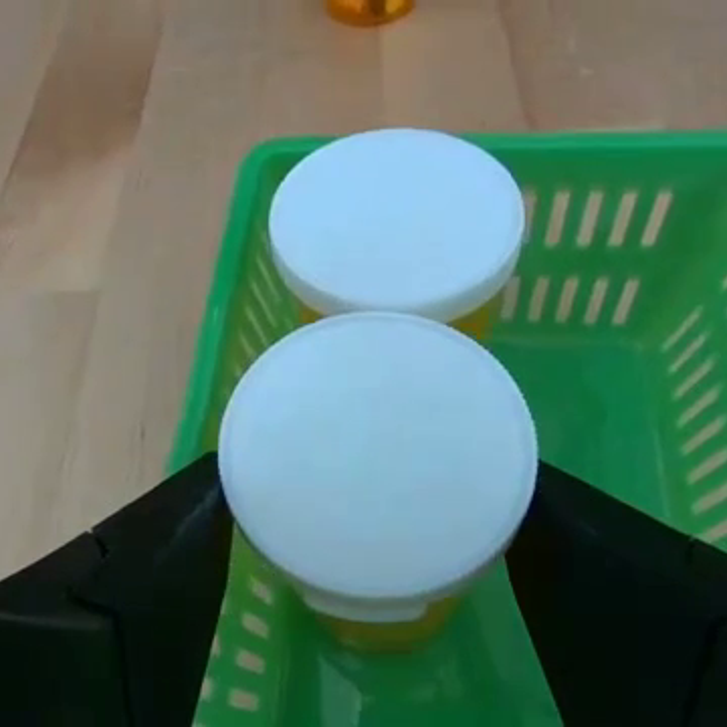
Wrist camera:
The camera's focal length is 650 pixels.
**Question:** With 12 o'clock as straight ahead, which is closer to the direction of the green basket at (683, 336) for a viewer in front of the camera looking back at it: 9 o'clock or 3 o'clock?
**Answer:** 9 o'clock

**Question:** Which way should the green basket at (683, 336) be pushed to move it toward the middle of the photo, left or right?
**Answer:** left

